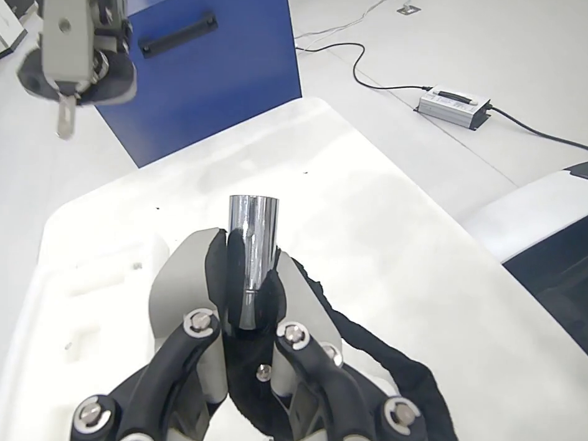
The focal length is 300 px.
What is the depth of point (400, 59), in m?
1.681
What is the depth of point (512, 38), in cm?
153.8
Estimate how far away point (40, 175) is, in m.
2.013
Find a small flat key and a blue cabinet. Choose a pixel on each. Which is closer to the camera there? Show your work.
Small flat key: at (66, 119), depth ≈ 14.2 cm
Blue cabinet: at (207, 49), depth ≈ 53.4 cm
Comparison: 14.2 < 53.4
Answer: small flat key
